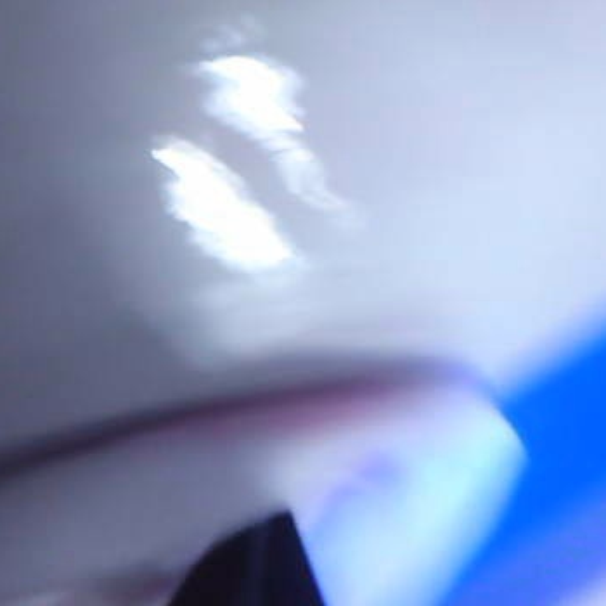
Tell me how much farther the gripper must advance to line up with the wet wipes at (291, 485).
0.6 centimeters
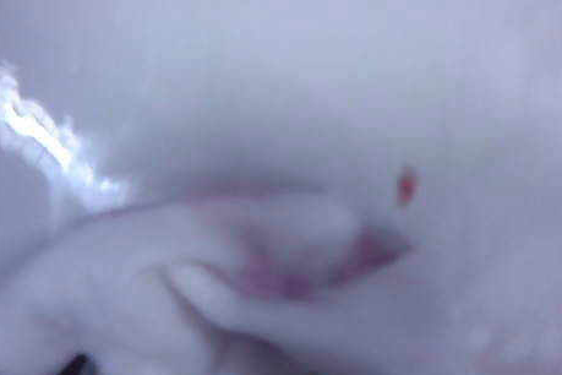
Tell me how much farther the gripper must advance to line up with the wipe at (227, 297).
0.5 centimeters
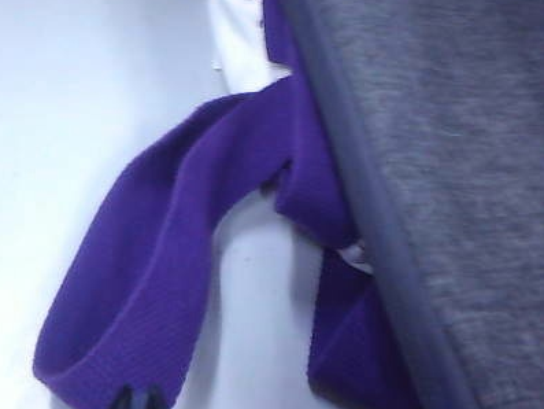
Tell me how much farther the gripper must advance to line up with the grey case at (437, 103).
12.6 centimeters
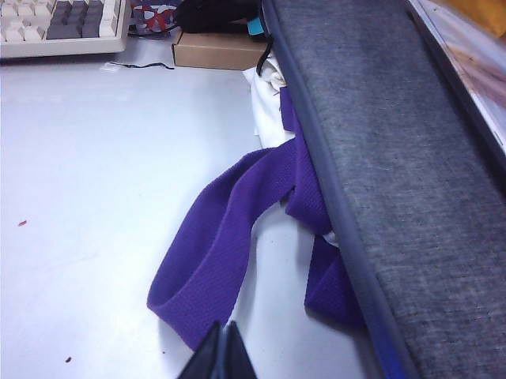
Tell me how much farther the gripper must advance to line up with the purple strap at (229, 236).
10.9 centimeters
